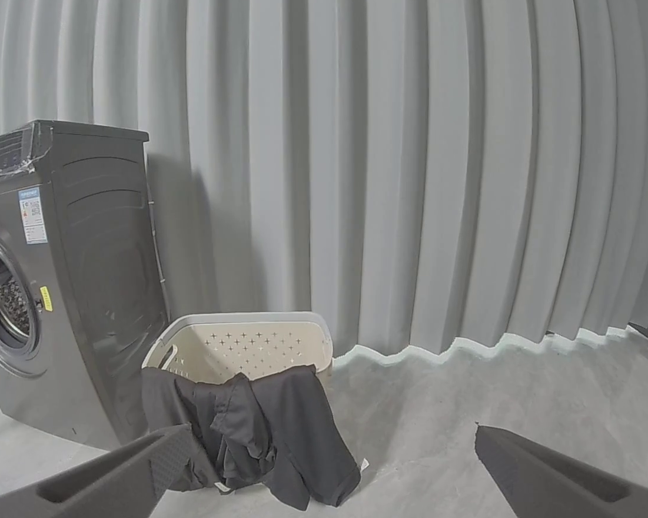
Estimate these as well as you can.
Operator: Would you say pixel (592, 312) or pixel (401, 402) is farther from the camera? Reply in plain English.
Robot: Seen from the camera, of pixel (592, 312) and pixel (401, 402) the further one is pixel (592, 312).
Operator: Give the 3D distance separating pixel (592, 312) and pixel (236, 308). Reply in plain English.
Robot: Straight-line distance, pixel (592, 312) to pixel (236, 308): 156.4 cm.
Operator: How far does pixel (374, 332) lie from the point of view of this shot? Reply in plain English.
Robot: The distance from the camera to pixel (374, 332) is 114.6 cm.
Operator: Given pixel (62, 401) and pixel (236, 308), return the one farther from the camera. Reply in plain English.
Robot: For pixel (62, 401) versus pixel (236, 308), the deeper object is pixel (236, 308).
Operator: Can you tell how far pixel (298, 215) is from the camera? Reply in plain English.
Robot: The depth of pixel (298, 215) is 103.5 cm.
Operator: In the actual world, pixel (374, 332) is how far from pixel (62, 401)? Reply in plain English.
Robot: Taking depth into account, pixel (374, 332) and pixel (62, 401) are 105.5 cm apart.
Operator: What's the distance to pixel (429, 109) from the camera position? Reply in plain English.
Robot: In camera coordinates, pixel (429, 109) has a depth of 95.1 cm.
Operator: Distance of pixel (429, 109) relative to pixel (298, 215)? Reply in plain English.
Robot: Pixel (298, 215) and pixel (429, 109) sit about 58.0 cm from each other.
